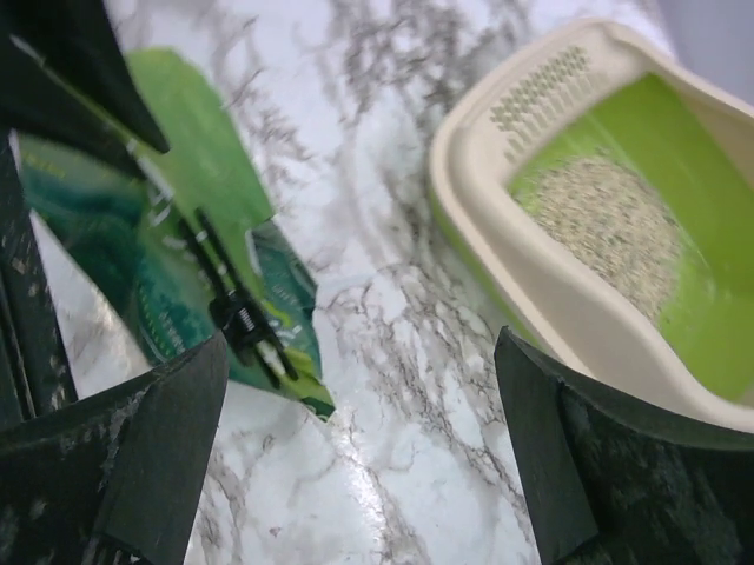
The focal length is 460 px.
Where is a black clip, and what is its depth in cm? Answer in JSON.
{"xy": [237, 314], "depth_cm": 22.5}
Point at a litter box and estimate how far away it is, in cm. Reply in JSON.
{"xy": [590, 91], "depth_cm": 41.2}
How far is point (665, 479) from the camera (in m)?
0.062
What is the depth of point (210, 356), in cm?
13.2
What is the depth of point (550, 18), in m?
0.525
